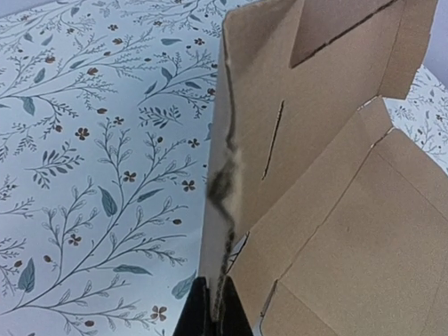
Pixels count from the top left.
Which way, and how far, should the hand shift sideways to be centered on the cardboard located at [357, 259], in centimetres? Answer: right: 15.5 centimetres
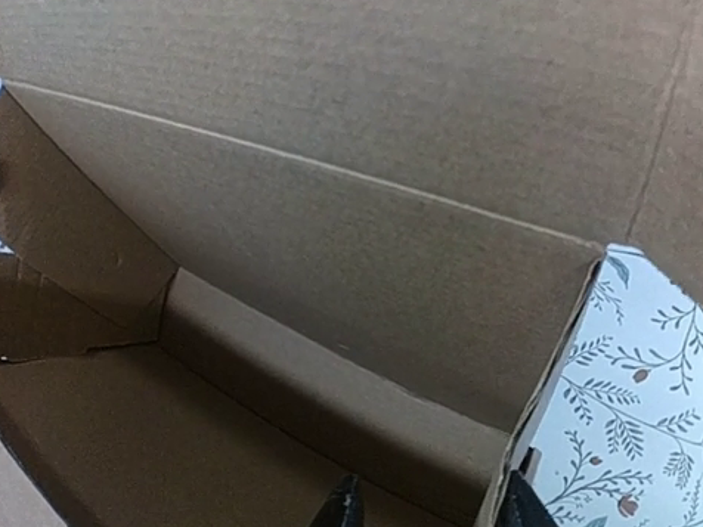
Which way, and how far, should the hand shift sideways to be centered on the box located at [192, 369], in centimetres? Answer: left: 15.2 centimetres
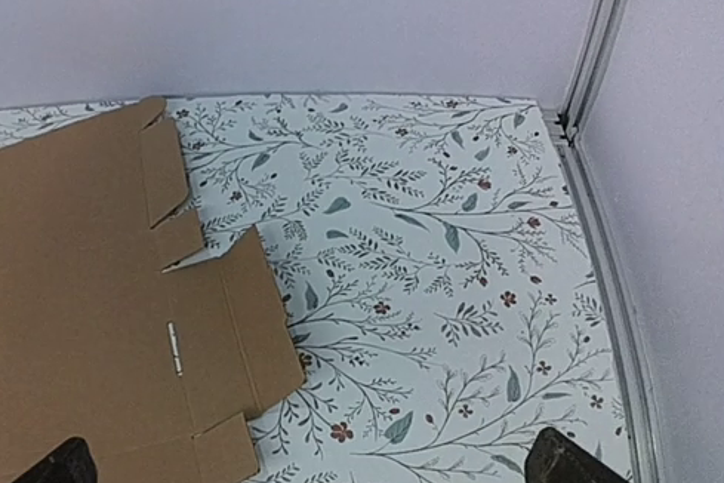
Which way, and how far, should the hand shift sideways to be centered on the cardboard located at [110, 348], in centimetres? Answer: left: 19.1 centimetres
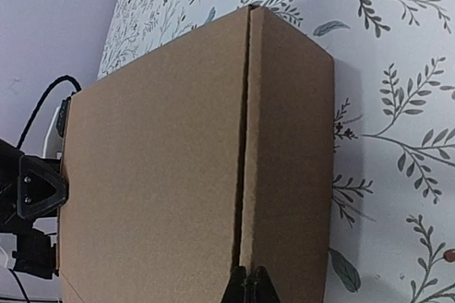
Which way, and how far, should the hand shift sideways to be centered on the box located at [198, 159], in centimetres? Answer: left: 1.9 centimetres
